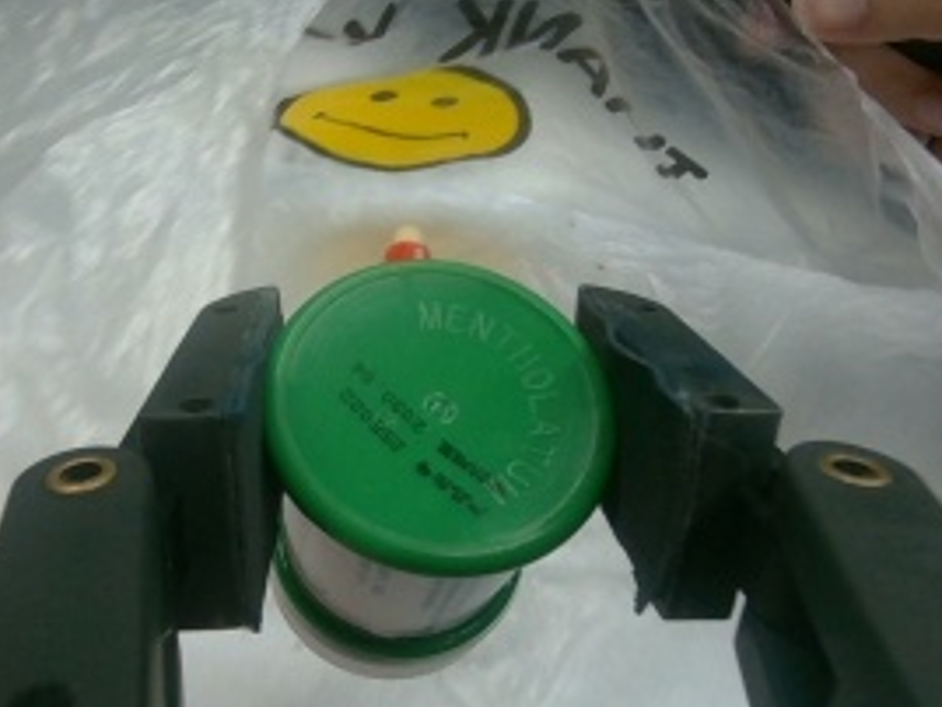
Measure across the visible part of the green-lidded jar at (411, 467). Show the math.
True size: about 3.7 cm
Edge pixels: (284, 476), (609, 454)
Size in pixels = sqrt((609 - 284)^2 + (476 - 454)^2) = 326 px
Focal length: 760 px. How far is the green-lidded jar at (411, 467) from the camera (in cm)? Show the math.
Depth = focal length * true size / size in pixels = 760 * 3.7 / 326 = 8.6 cm
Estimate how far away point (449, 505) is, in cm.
8.0
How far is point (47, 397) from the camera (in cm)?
27.1
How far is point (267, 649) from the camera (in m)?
0.224
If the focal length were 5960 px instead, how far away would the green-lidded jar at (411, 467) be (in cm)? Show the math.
Depth = focal length * true size / size in pixels = 5960 * 3.7 / 326 = 67.6 cm
